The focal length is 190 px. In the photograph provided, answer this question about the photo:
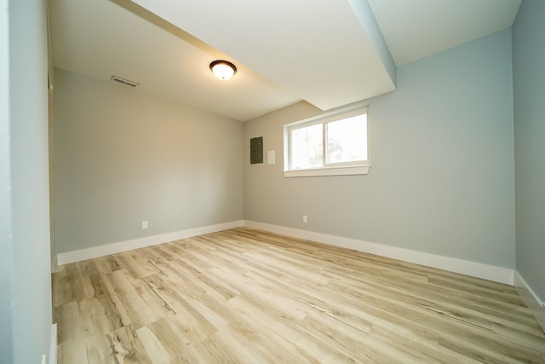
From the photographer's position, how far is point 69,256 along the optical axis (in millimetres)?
2230

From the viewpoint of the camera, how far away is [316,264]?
2111 millimetres

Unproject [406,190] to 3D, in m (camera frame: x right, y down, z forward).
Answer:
(1.52, 0.10, 2.18)

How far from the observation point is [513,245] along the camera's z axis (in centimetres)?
166

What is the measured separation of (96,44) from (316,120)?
2761 mm

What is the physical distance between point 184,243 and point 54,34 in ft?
8.69

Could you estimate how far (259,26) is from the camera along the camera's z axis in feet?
4.43

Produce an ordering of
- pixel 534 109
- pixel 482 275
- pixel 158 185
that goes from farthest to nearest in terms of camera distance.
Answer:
pixel 158 185 > pixel 482 275 > pixel 534 109

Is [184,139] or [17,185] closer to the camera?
[17,185]

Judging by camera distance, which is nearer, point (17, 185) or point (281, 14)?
point (17, 185)

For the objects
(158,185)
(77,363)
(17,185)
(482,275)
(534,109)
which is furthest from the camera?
(158,185)

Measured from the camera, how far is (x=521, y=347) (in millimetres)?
1046

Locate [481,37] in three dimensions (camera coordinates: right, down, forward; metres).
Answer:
(1.93, -1.33, 1.77)

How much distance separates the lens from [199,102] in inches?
126

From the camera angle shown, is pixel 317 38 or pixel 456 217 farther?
pixel 456 217

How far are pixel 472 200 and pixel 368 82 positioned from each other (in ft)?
5.05

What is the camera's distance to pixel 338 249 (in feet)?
8.56

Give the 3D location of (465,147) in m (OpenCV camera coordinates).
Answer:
(1.86, -0.33, 1.85)

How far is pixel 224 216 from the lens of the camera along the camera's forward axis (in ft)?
12.6

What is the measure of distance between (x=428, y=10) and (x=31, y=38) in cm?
248

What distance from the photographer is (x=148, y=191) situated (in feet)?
9.43

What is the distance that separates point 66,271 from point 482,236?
4.13 meters

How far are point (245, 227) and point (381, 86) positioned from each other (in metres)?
3.28
